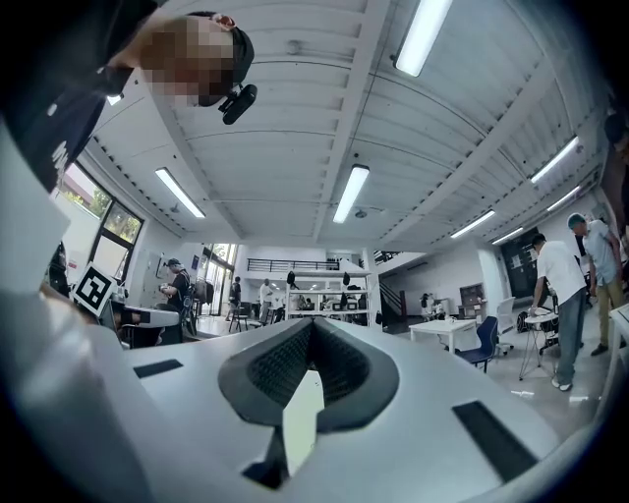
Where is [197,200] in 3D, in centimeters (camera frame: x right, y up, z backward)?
(-228.8, 88.7, -236.7)

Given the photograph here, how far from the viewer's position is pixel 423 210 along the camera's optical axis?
248.6 centimetres

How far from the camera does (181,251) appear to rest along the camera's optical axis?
11.795 feet

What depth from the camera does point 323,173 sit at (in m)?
2.00

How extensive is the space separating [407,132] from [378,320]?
125.58 inches

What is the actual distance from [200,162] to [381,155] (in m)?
2.48

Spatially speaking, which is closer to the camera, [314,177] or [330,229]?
[314,177]

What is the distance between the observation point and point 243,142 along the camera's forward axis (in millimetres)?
1471

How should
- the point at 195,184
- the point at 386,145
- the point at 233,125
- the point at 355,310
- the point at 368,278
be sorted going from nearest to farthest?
the point at 233,125 → the point at 386,145 → the point at 195,184 → the point at 355,310 → the point at 368,278

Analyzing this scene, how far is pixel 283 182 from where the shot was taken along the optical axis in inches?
84.44

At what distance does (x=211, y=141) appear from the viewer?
1.38 meters

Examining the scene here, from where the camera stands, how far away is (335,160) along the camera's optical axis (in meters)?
1.65

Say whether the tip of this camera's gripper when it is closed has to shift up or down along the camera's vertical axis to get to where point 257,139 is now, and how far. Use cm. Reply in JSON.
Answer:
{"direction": "up", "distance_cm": 130.6}

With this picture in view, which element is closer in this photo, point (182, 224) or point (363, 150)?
point (363, 150)

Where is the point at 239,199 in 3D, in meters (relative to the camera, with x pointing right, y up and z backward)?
(-1.369, 0.842, -2.442)

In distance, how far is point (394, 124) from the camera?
1249 millimetres

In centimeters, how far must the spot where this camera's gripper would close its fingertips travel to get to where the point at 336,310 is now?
311.9

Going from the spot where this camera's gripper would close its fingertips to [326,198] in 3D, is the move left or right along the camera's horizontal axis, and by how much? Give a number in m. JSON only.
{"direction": "right", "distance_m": 0.181}

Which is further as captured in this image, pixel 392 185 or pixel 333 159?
pixel 392 185

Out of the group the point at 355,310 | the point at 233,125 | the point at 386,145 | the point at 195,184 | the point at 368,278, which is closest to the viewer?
the point at 233,125

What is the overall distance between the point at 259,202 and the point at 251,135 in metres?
1.32

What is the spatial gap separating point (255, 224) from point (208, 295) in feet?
11.98

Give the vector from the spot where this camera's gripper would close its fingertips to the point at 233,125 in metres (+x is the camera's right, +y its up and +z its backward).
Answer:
(-0.897, 1.391, -1.137)

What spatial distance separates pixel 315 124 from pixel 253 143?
30.55 inches

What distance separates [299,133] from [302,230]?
237.6 centimetres

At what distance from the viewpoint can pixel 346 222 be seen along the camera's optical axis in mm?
3276

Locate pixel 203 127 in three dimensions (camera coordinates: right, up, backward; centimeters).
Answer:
(-126.6, 135.8, -117.2)
